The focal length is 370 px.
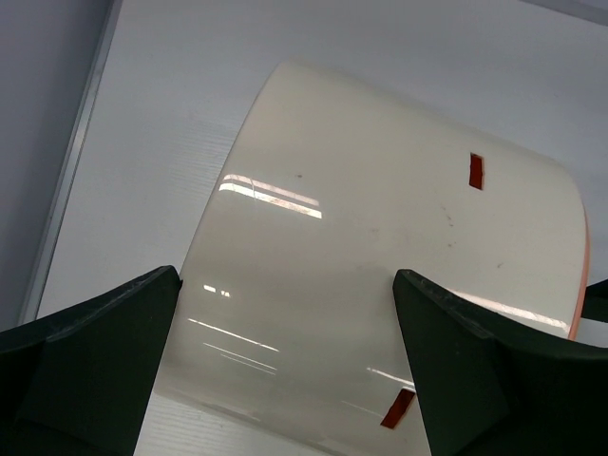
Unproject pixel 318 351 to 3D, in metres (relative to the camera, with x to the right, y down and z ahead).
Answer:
(0.007, 0.045, 0.142)

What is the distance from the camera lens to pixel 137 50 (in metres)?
0.399

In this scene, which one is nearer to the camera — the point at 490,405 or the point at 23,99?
the point at 490,405

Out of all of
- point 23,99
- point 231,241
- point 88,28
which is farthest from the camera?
point 88,28

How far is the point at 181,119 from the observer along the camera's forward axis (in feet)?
1.306

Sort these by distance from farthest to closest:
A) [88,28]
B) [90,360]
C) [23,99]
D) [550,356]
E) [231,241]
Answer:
[88,28] > [23,99] > [231,241] > [90,360] > [550,356]

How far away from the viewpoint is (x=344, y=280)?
5.64 inches

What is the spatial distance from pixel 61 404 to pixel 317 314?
86 millimetres

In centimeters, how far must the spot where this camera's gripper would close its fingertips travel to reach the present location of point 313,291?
1.4

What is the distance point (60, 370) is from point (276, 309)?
7.7cm

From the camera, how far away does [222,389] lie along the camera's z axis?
0.146m

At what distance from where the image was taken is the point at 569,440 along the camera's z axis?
0.060 meters

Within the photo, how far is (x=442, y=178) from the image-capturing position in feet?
0.530

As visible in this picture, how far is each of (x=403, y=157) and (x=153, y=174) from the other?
1.002ft

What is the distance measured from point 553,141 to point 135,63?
1.623 feet

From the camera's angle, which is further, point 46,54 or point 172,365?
point 46,54

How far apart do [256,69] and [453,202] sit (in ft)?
1.068

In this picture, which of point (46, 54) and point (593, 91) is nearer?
point (46, 54)

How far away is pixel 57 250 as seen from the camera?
37.1cm

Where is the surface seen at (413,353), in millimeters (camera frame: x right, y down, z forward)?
(39, 42, 129)

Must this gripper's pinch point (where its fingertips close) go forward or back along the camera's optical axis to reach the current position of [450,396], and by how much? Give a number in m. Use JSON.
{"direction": "back", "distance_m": 0.051}

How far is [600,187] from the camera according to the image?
17.69 inches

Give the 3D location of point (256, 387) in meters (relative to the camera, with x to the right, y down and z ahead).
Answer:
(-0.017, 0.060, 0.144)

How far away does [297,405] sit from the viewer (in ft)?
0.479

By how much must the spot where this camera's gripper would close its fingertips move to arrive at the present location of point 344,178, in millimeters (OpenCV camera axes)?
(23, -39, 1)

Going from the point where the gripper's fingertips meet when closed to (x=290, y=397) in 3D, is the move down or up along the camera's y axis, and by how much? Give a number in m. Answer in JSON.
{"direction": "down", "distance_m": 0.047}

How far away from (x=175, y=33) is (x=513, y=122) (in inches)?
15.98
